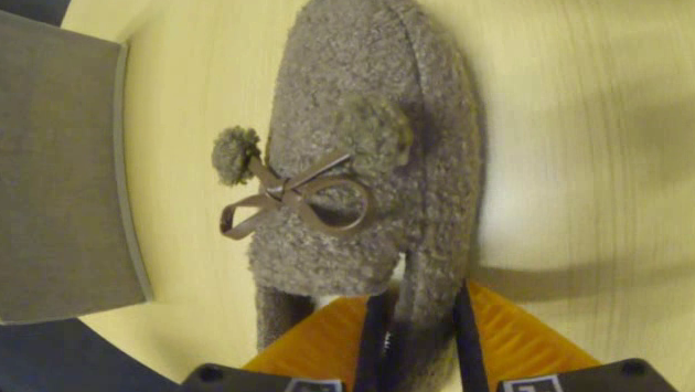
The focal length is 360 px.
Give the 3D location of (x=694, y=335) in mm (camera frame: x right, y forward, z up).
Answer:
(169, 108, -96)

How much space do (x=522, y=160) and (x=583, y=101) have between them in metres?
0.04

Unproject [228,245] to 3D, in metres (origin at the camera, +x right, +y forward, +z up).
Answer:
(-0.079, 0.229, -0.039)

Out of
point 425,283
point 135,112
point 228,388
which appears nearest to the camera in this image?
point 228,388

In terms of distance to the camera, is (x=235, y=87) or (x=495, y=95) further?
(x=235, y=87)

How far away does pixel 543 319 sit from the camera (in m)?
0.15

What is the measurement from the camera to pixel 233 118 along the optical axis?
22.1cm

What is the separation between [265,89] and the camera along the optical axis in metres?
0.21

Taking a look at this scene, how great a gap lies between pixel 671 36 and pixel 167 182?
0.34 meters

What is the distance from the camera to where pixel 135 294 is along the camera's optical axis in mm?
271

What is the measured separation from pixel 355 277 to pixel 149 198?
0.23m

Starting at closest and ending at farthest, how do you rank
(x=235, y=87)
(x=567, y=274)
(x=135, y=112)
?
1. (x=567, y=274)
2. (x=235, y=87)
3. (x=135, y=112)

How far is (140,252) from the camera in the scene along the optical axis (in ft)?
0.93

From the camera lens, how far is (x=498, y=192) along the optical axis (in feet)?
0.51

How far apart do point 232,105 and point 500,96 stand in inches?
6.44

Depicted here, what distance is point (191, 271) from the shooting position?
251 millimetres

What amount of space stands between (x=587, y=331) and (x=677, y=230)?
0.07 metres

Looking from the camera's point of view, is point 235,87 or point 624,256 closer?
point 624,256

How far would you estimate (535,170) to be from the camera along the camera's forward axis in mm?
146

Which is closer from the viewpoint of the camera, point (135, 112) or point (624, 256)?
point (624, 256)

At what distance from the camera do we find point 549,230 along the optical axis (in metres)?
0.14

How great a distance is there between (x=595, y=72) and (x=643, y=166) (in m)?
0.06

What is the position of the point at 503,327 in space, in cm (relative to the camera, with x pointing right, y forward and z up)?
(4.6, 10.0, -5.0)
